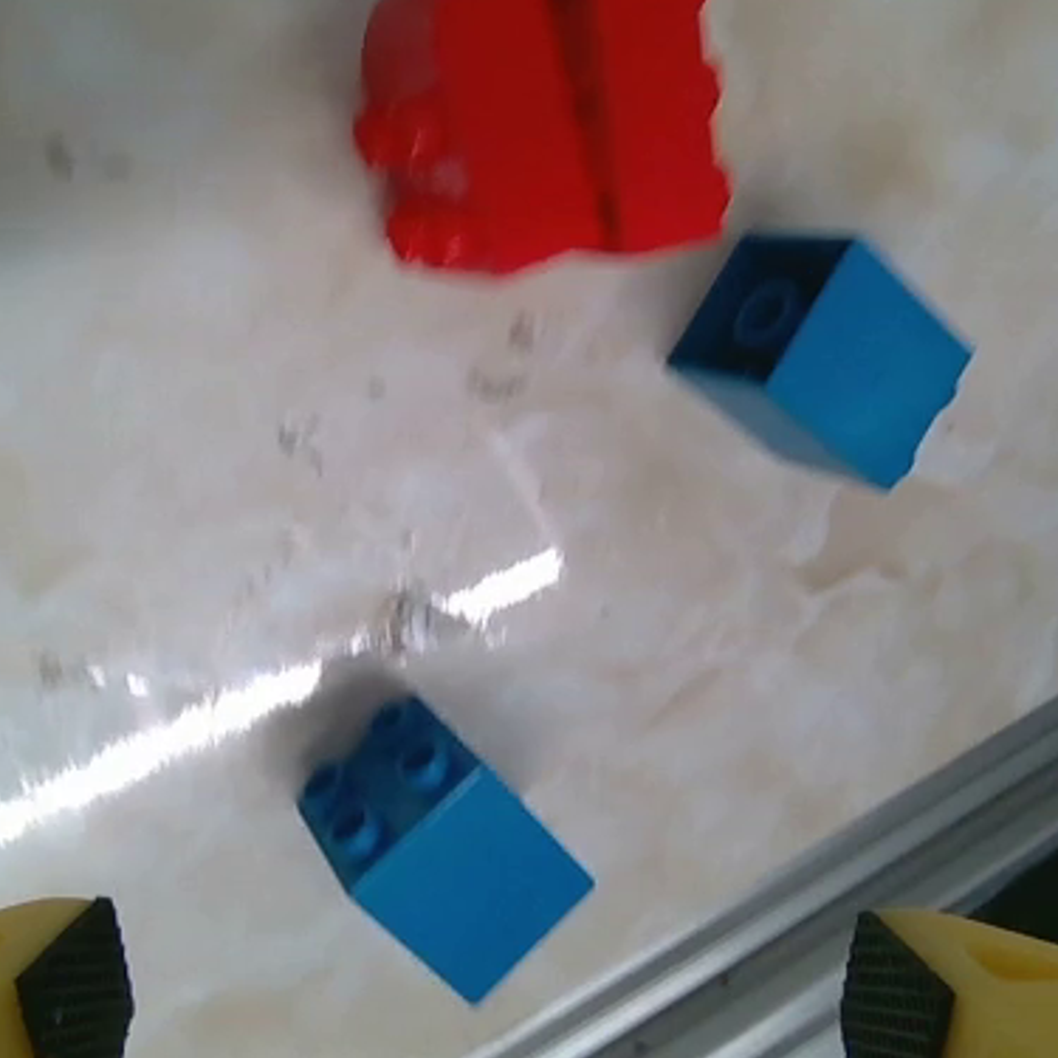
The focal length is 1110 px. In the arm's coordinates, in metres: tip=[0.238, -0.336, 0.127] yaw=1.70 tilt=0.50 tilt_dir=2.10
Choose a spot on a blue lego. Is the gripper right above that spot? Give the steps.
Blue lego: pixel (441, 847)
Going straight down, the gripper lands at: (192, 600)
Error right in the picture ≈ 0.032 m
Error up in the picture ≈ -0.039 m
Picture right, in the arm's axes = (cos(yaw), sin(yaw)) = (cos(1.70), sin(1.70)) = (-0.129, 0.992)
Picture up, in the arm's axes = (-sin(yaw), cos(yaw)) = (-0.992, -0.129)
Move = error right × picture right + error up × picture up = 0.032 × (-0.129, 0.992) + (-0.039) × (-0.992, -0.129) = (0.035, 0.037) m
Goal = tip + move = (0.238, -0.336) + (0.035, 0.037) = (0.273, -0.299) m
Distance to move = √(0.035² + 0.037²) = 0.051 m
Lined up (within 0.02 m)? 0.051 ≥ 0.02, so no
